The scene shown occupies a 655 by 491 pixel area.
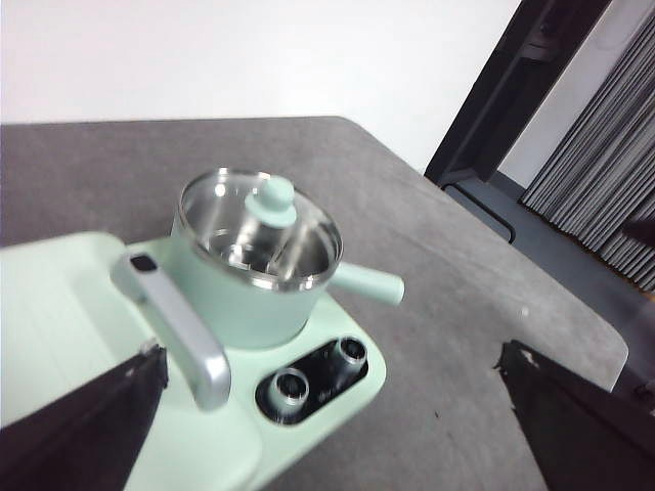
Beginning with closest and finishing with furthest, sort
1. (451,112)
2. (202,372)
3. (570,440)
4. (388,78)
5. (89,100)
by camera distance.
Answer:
(570,440) < (202,372) < (89,100) < (388,78) < (451,112)

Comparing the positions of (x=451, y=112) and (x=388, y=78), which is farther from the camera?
(x=451, y=112)

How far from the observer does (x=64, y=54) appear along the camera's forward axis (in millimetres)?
617

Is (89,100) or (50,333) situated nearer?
(50,333)

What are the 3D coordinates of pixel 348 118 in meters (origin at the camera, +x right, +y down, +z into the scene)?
(0.034, -0.327, 1.189)

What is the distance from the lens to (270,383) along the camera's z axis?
40.3 centimetres

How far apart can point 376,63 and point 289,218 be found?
833 millimetres

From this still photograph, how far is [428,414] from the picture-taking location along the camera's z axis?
1.747 ft

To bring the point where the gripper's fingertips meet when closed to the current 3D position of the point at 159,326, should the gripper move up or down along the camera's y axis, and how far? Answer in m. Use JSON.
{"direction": "down", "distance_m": 0.033}

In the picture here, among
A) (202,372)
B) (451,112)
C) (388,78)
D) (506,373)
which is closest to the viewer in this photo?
(506,373)

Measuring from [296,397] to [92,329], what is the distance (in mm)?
165

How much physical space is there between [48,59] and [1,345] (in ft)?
1.493

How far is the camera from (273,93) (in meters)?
0.950

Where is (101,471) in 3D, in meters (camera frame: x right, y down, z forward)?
(-0.047, 0.046, 0.095)

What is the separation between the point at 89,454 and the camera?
9.1 centimetres

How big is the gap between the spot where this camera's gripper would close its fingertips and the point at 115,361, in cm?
26.8

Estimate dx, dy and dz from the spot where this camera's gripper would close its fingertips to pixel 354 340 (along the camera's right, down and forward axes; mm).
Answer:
(18, 65, 342)

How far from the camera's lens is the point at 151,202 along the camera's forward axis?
61.7cm

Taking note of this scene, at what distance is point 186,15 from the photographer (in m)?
0.703

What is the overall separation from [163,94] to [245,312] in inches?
20.72

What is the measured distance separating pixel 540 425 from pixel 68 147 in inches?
27.23

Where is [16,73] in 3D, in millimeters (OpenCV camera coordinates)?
(-405, -220, 591)

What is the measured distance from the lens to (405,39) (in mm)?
1146

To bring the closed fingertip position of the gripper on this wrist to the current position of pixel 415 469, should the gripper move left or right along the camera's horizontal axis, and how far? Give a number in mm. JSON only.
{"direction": "right", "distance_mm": 79}

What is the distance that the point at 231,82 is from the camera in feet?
2.798

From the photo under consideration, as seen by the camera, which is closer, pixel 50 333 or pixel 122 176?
pixel 50 333

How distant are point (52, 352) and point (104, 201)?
308 mm
